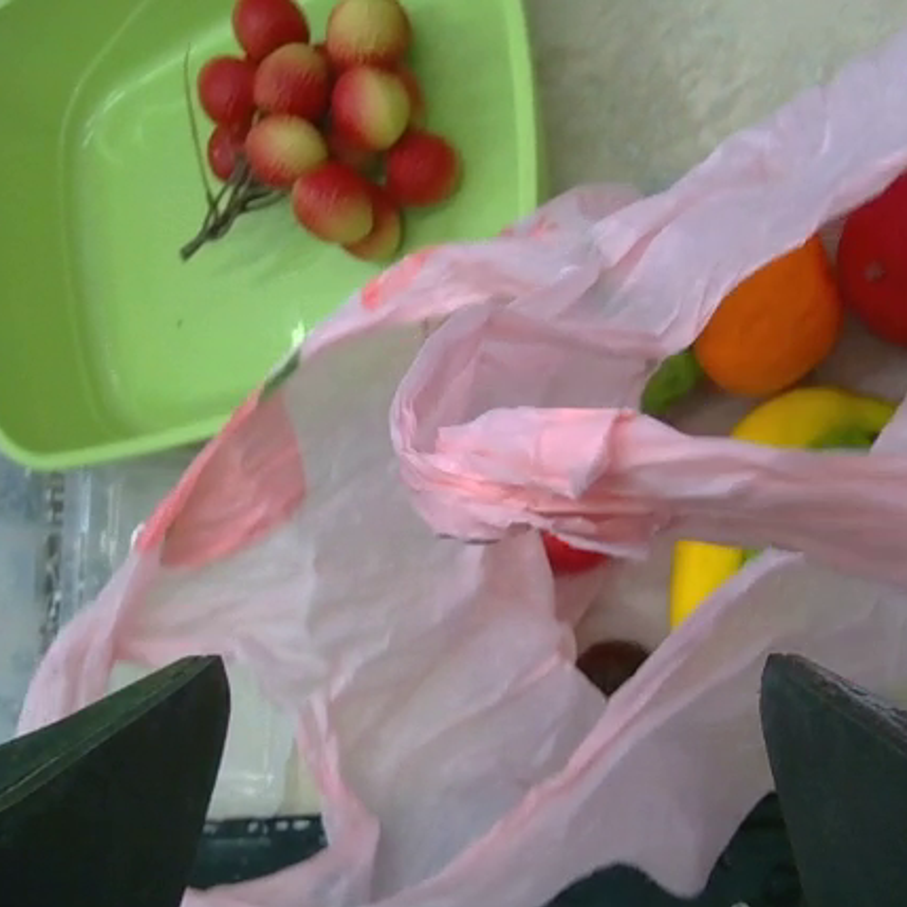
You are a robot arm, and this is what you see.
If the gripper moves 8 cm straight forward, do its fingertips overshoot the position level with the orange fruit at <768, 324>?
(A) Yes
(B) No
B
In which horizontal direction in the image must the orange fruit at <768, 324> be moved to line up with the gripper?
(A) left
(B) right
A
